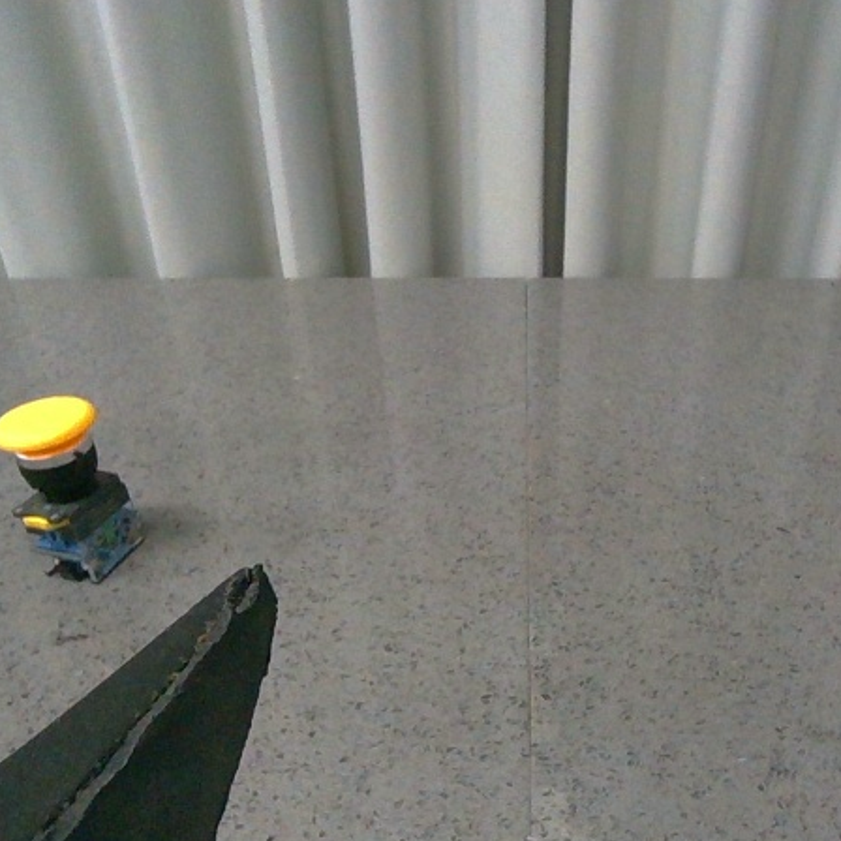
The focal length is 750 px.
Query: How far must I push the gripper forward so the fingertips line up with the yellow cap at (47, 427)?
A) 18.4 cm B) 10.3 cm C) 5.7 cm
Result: A
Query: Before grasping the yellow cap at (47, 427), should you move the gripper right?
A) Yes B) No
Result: B
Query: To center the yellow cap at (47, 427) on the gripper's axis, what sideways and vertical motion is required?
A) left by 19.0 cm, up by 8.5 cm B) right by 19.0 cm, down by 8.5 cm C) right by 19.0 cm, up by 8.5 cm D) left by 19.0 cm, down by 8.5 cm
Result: D
